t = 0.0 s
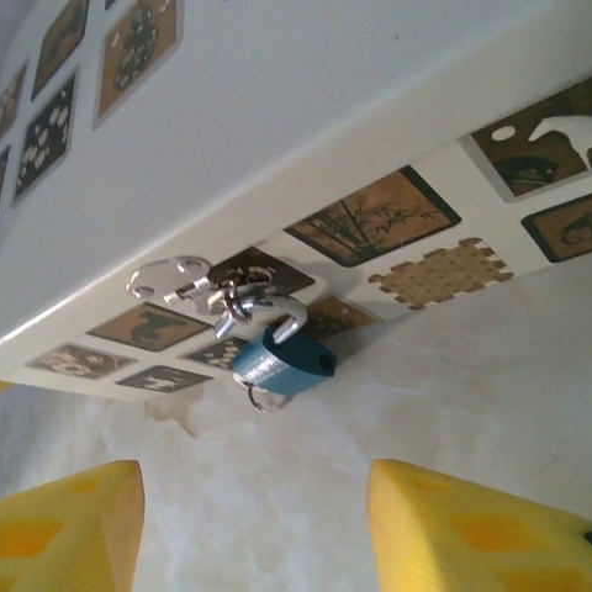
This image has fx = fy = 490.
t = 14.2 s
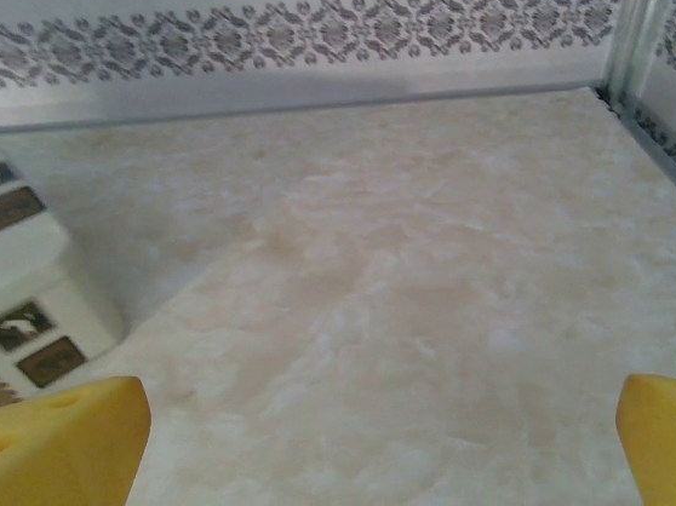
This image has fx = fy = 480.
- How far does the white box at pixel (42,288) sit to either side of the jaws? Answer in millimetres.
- Left 184 millimetres.
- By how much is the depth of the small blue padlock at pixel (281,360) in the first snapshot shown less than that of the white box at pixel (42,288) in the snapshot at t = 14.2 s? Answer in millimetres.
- 118 millimetres.
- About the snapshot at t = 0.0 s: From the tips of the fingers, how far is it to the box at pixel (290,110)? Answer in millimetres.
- 69 millimetres.
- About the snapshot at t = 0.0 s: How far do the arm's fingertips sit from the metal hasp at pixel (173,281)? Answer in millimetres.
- 47 millimetres.
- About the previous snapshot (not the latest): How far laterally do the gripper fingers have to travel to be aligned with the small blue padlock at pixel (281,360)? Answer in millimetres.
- Right 8 millimetres.
